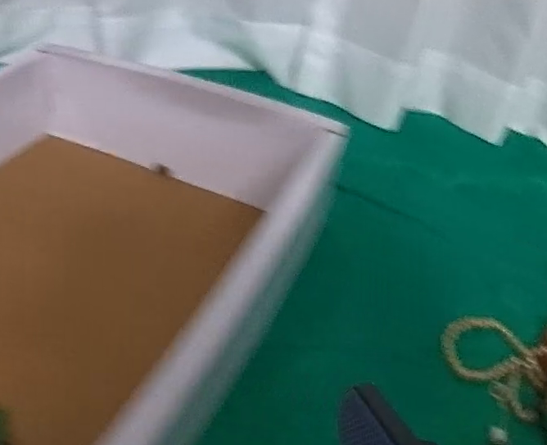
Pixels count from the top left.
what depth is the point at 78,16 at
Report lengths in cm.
59.4 cm
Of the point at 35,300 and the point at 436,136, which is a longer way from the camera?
the point at 436,136
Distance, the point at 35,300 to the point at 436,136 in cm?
52.8 cm
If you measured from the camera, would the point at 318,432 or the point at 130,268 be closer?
the point at 318,432
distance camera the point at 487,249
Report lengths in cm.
48.2 cm
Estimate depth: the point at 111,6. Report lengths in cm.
56.2 cm
